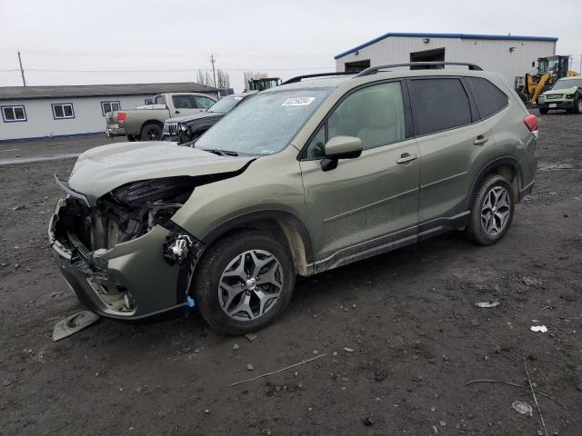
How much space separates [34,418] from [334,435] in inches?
69.2

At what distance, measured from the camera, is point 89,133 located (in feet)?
110

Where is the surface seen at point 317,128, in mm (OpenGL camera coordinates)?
(210, 700, -3424)

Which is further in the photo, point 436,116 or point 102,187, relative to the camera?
point 436,116

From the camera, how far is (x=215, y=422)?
2.45 metres

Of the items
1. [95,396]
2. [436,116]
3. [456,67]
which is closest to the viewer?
[95,396]

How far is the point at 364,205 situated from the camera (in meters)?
3.60

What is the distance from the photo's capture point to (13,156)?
18.6 meters

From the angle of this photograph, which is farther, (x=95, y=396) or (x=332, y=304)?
(x=332, y=304)

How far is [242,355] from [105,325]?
130 centimetres

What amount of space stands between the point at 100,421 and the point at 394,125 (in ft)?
10.2

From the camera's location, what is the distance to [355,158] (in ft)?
11.6

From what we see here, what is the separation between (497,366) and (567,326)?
2.69ft

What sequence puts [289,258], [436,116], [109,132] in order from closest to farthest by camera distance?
[289,258] → [436,116] → [109,132]

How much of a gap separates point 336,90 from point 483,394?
2.43 m

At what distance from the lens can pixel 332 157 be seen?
3279 millimetres

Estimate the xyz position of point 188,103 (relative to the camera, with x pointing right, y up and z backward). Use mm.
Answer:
(-3862, 4343, -16531)

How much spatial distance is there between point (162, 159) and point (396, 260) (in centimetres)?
259

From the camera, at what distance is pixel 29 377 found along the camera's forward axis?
296 centimetres

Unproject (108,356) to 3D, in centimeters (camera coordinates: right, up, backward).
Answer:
(-131, -100, -315)

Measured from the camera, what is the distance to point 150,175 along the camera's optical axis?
2.82m

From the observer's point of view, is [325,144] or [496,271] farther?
[496,271]

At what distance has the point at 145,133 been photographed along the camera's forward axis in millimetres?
16172
